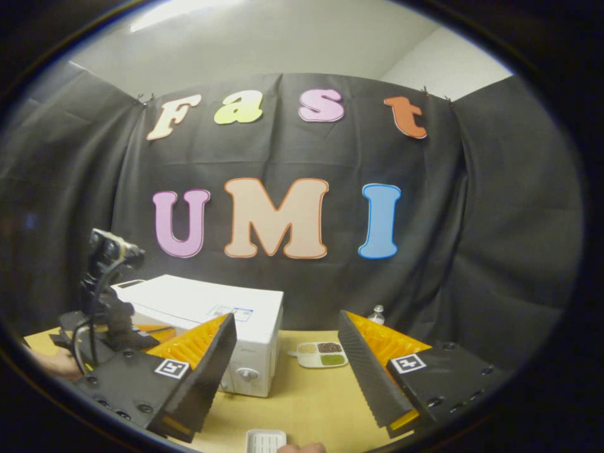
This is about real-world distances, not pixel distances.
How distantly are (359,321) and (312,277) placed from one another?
610mm

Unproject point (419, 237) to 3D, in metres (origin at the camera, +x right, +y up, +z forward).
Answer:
(0.482, -0.048, 0.722)

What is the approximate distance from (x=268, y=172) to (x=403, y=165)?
1.812ft

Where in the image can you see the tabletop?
[308, 396]

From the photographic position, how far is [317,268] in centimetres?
72.3

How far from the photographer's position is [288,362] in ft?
1.644

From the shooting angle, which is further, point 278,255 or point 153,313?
point 278,255

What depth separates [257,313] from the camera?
0.414m

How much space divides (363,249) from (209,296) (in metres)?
0.553

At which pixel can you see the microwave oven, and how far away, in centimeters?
(255,342), 29.6 centimeters

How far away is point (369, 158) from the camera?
28.78 inches

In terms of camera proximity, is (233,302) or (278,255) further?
(278,255)

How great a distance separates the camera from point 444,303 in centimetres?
69.7

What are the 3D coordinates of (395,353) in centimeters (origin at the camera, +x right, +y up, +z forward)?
(5.4, -7.8, 8.1)

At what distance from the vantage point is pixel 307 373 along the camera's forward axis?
45.2cm

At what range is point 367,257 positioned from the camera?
2.385 feet

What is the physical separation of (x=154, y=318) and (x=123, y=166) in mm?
968

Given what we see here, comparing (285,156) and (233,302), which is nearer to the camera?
(233,302)

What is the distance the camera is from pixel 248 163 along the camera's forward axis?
2.374 feet
